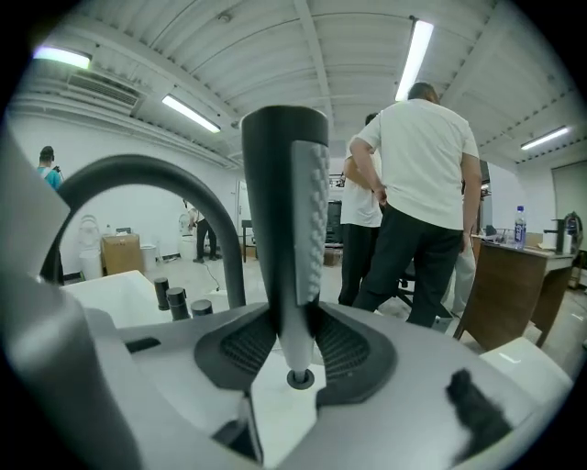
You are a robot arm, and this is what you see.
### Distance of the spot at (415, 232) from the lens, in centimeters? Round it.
47 centimeters.

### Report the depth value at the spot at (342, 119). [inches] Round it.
89 inches.

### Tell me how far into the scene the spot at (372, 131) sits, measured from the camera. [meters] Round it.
0.55 meters.

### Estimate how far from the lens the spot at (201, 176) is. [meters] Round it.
3.23 meters.

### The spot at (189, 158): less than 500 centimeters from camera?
Yep.

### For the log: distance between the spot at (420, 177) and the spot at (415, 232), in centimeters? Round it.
23 centimeters.

